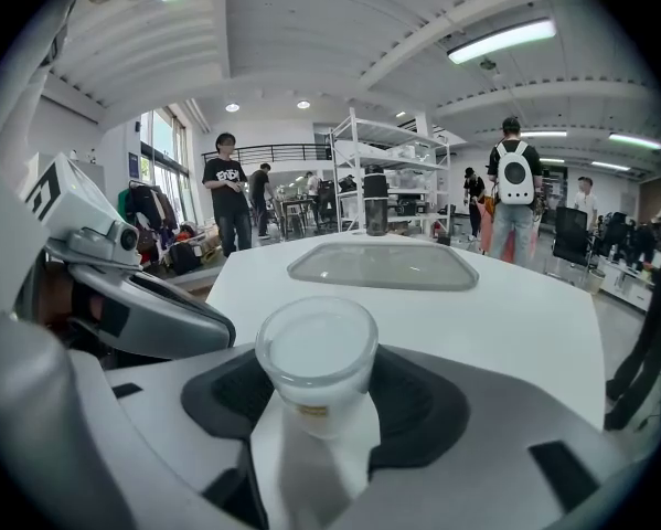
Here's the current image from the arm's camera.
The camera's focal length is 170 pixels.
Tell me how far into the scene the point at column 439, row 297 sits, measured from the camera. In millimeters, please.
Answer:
I'd estimate 219 millimeters.
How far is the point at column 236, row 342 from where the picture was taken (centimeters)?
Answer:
17.1 centimeters or so.
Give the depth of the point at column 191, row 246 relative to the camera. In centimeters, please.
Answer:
Its depth is about 197.2 centimeters.
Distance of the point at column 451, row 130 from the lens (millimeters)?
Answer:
It's roughly 2959 millimeters from the lens.
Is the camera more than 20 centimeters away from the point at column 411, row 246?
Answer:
Yes
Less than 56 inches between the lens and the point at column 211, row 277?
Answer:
No
